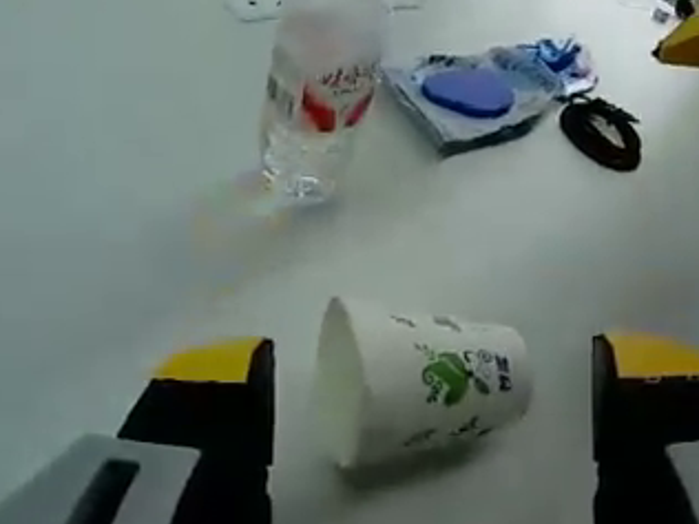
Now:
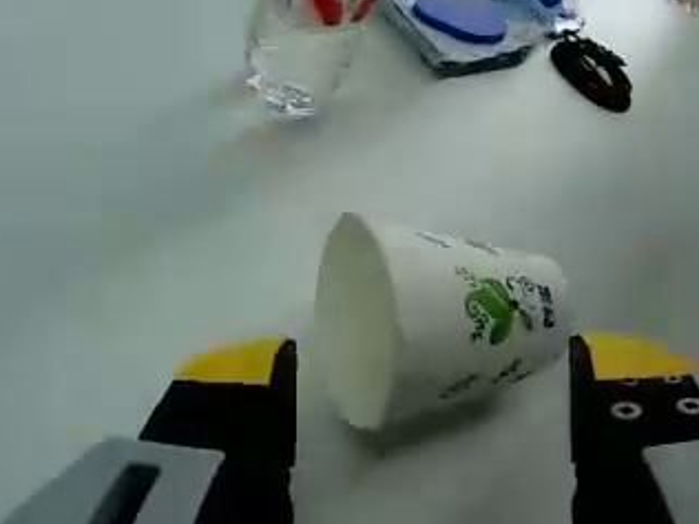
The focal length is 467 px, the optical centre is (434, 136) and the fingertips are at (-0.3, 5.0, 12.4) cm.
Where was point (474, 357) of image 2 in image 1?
[431, 415]
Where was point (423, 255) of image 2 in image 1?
[389, 333]
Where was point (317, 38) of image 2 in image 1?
[316, 141]
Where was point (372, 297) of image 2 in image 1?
[349, 364]
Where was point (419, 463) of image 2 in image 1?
[397, 499]
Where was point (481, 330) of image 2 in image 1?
[436, 394]
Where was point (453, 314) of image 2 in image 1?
[411, 381]
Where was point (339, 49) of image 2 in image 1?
[338, 149]
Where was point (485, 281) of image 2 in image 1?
[443, 355]
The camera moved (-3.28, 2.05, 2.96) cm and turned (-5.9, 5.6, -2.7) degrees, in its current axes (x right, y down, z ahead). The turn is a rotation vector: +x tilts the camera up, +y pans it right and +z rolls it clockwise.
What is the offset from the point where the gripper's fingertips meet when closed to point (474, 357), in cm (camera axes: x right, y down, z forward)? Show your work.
In image 1: (431, 415)
Lens distortion: large, but it has little effect on this depth
Without the rotation = (431, 415) rotated by (5.9, -5.6, 2.7) degrees = (375, 353)
Shift in x = 375 - 474 = -99 px
Pixels from centre = 375 - 434 = -59 px
Depth = (focal length * move right - pixels from centre * move ahead) / shift = (467 * (-3.28) - (-59) * 2.96) / (-99) = (-1531.76 - (-174.64)) / (-99) = -1357.12 / (-99) = 13.7 cm
Right of the camera ~ 1.3 cm
Down from the camera ~ 7.1 cm
Offset = (right, down, depth) - fingertips = (1.3, 7.1, 13.7) - (-0.3, 5.0, 12.4) = (1.6, 2.1, 1.3) cm
Between the fingers? no
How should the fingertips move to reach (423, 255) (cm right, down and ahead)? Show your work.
In image 1: (389, 333)
Lens distortion: small
Without the rotation = (389, 333) rotated by (5.9, -5.6, 2.7) degrees = (337, 278)
Shift in x = 337 - 423 = -86 px
Pixels from centre = 337 - 434 = -97 px
Depth = (focal length * move right - pixels from centre * move ahead) / shift = (467 * (-3.28) - (-97) * 2.96) / (-86) = (-1531.76 - (-287.12)) / (-86) = -1244.64 / (-86) = 14.5 cm
Right of the camera = (x - centre x) * depth / focal length = (423 - 434) * 14.5 / 467 = -0.3 cm
Down from the camera = (y - centre y) * depth / focal length = (255 - 136) * 14.5 / 467 = 3.7 cm
Offset = (right, down, depth) - fingertips = (-0.3, 3.7, 14.5) - (-0.3, 5.0, 12.4) = (0.0, -1.3, 2.1) cm
Between the fingers? no
